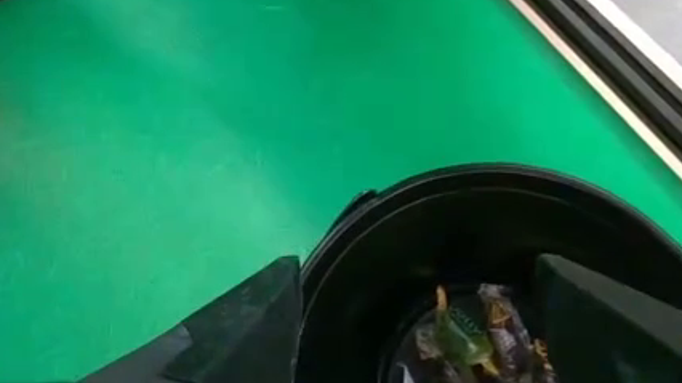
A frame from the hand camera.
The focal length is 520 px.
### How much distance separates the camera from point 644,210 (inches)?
10.9 inches

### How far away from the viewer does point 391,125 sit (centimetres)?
33.1 centimetres

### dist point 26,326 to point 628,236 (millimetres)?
338 millimetres

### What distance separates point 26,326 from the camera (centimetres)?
33.1 centimetres

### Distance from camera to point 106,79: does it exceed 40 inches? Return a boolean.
false

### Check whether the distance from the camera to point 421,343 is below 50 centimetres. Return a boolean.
true

